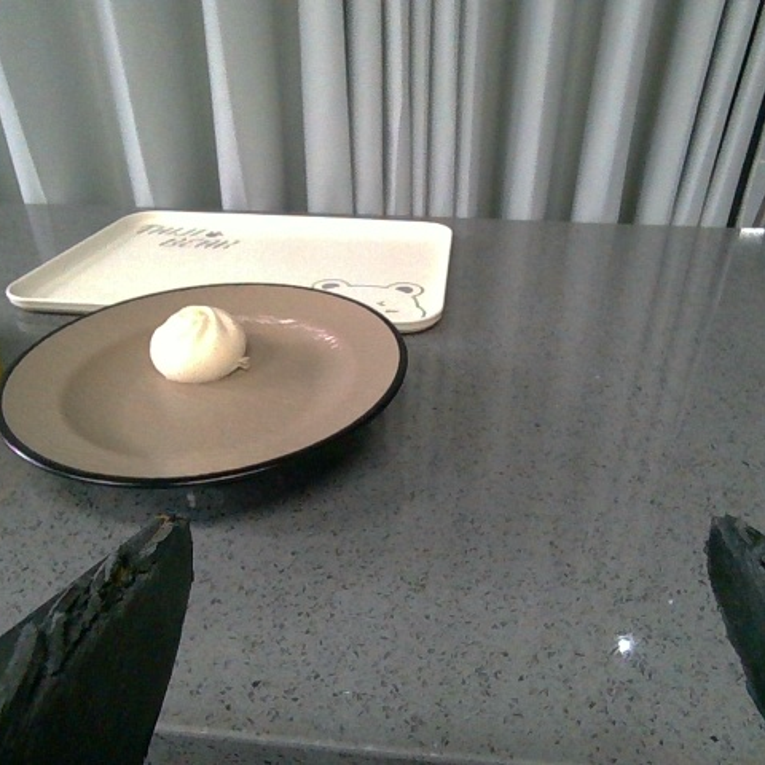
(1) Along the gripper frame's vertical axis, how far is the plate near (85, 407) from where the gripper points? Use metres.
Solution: You'd move 0.116 m down.
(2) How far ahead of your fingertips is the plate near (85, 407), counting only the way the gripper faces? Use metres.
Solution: 0.225 m or so.
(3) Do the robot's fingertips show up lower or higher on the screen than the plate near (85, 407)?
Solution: In the 2D image, the robot's fingertips appear lower than the plate near (85, 407).
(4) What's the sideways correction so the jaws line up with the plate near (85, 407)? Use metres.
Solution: 0.176 m left or so.
